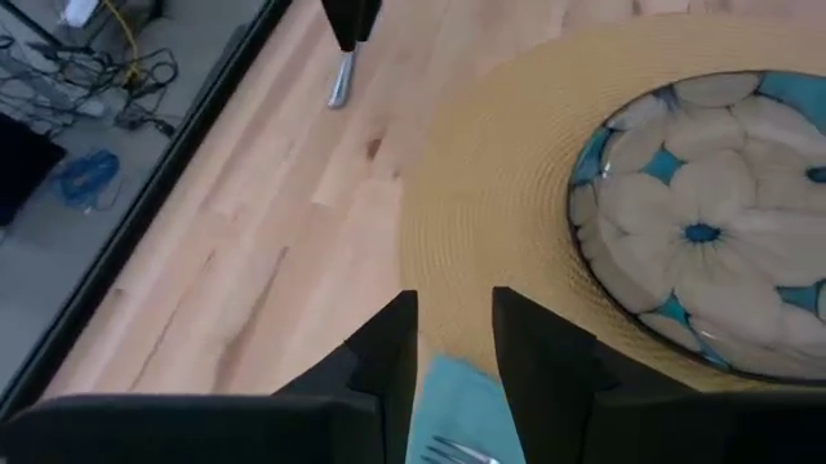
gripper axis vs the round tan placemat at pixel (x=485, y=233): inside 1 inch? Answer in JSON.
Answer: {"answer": false}
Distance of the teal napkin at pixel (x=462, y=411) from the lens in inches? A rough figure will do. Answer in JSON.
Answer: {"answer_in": 10}
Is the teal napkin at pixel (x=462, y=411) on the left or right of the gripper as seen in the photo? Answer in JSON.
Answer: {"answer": "right"}
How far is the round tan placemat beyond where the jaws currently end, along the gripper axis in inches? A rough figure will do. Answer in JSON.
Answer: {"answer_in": 8}
